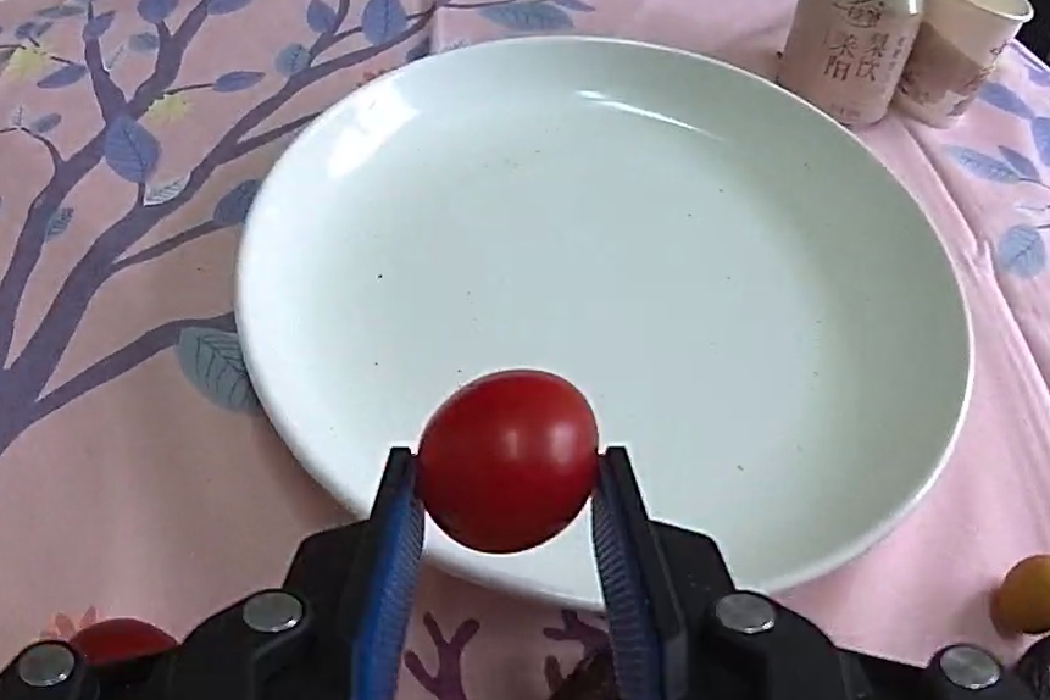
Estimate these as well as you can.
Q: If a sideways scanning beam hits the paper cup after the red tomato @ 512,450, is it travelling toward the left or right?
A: right
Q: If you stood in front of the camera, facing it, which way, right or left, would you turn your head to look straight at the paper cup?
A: left
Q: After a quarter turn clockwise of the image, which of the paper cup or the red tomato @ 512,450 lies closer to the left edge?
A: the red tomato
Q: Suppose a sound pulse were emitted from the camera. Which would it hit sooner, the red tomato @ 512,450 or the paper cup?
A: the red tomato
